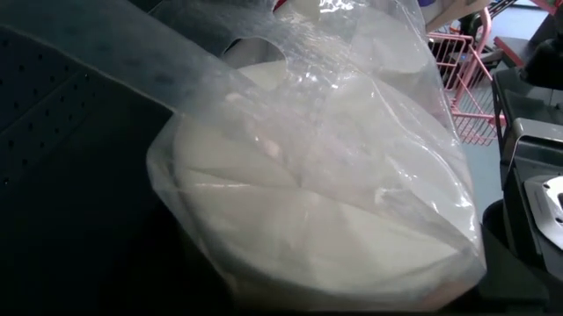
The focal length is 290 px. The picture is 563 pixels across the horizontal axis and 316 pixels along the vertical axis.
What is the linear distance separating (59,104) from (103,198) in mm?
131

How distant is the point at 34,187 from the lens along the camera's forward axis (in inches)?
11.47

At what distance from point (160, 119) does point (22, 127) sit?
134 mm

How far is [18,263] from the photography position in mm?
243

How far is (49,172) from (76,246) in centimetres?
9.8

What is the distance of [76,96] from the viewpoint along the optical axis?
1.153ft

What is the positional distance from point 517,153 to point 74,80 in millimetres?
561

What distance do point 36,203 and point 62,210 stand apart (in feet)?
0.087

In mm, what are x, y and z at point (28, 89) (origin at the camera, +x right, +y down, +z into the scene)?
(-253, -75, 292)

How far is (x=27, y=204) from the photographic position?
27.9cm

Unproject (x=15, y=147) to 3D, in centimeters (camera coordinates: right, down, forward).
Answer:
(-26.0, -1.7, 28.6)

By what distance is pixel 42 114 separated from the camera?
1.017 feet

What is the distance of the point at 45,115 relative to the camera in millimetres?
314

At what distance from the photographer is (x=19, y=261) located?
244mm

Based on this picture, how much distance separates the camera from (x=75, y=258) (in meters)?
0.253

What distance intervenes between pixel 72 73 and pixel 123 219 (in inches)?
7.77

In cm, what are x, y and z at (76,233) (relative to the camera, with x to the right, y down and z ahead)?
(-18.8, 6.4, 26.8)

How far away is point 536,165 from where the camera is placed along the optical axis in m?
0.356
